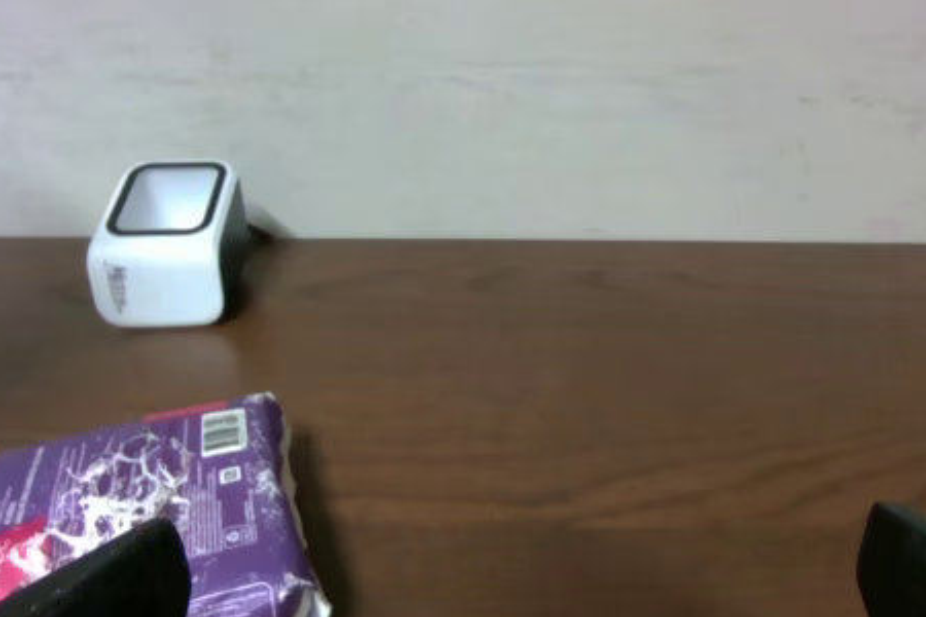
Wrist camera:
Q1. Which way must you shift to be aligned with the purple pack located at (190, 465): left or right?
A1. left

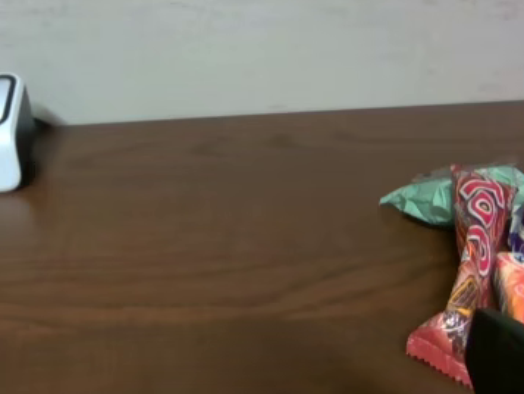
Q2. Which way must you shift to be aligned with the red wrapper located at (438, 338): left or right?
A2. right

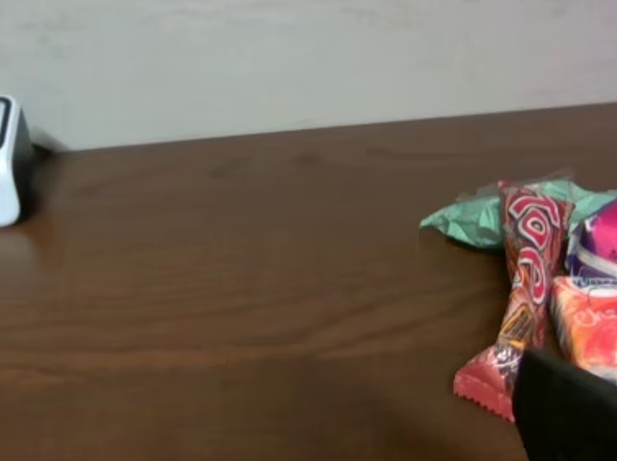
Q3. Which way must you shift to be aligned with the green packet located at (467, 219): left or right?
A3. right

